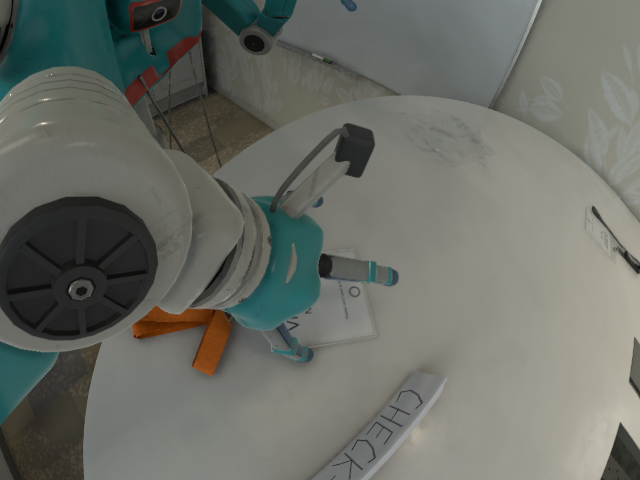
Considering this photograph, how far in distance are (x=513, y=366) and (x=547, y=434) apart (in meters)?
0.11

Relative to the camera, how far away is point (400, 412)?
204 millimetres

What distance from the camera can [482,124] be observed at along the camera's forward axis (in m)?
0.55

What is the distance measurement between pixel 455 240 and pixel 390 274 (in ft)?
0.60

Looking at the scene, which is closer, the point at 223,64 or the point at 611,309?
the point at 611,309

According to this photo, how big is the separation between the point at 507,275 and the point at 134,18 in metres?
0.61

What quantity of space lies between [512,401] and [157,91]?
249.4 centimetres

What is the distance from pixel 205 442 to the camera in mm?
192

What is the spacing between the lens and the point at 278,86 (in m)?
1.57

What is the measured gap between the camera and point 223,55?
5.822 feet

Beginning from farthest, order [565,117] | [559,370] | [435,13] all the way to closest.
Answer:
[435,13] → [565,117] → [559,370]

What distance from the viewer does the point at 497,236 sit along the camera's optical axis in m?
0.36

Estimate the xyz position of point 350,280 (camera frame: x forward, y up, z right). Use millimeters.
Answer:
(185, -27, 20)

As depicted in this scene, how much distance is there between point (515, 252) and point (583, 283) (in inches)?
7.08

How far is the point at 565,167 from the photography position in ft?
1.76

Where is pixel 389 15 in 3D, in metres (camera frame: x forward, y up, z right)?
(0.817, 0.867, 0.268)

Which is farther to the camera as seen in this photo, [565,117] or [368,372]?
[565,117]

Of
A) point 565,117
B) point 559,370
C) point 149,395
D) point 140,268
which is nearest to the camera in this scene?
point 140,268

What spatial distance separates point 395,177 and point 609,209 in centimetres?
71.1

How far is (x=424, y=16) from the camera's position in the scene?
2.396 feet

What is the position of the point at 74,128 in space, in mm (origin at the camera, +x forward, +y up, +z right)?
(31, 18, -40)

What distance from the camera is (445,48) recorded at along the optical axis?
2.505ft
